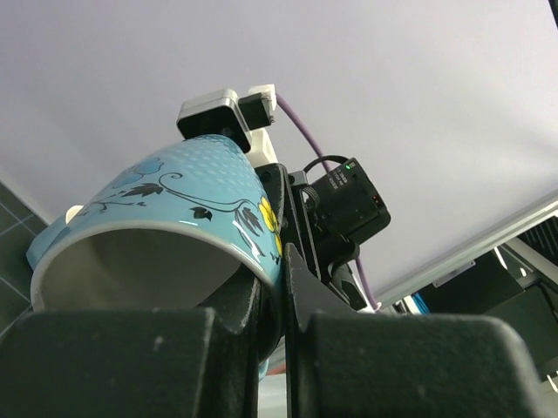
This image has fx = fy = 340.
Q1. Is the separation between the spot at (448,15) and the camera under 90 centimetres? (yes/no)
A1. yes

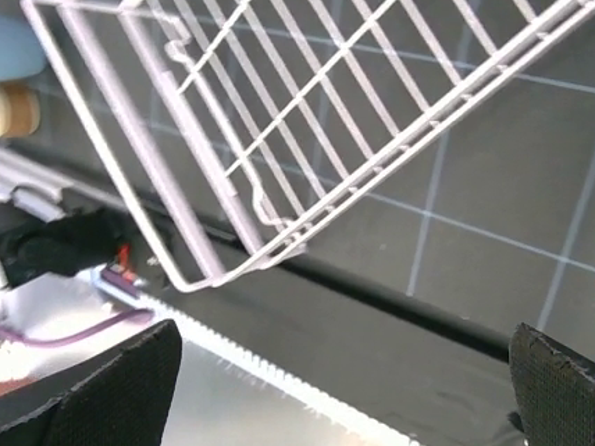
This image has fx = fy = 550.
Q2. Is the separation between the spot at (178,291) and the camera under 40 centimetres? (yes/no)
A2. no

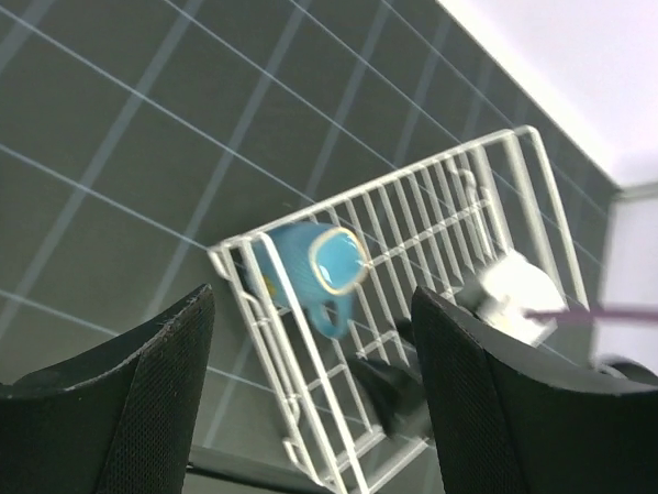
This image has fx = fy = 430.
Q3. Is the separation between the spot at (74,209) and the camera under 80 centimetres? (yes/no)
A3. yes

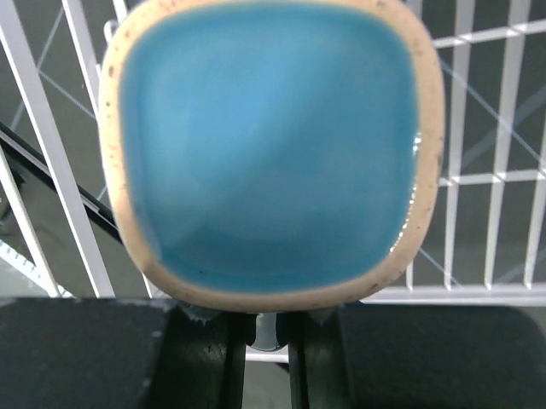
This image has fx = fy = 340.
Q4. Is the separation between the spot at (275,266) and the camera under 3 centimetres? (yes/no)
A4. no

